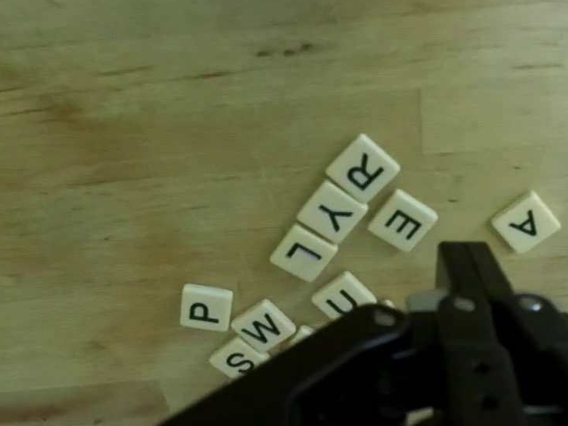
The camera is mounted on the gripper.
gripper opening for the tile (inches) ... 0.8
